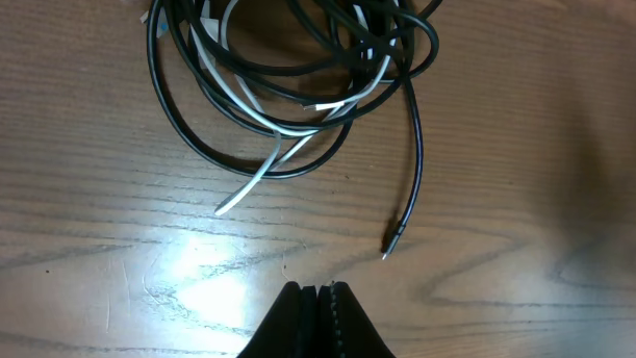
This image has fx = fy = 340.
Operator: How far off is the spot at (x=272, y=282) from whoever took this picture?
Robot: 0.231 meters from the camera.
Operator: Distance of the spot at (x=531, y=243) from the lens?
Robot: 0.290 meters, roughly.
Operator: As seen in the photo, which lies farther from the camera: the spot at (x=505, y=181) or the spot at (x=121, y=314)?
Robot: That would be the spot at (x=505, y=181).
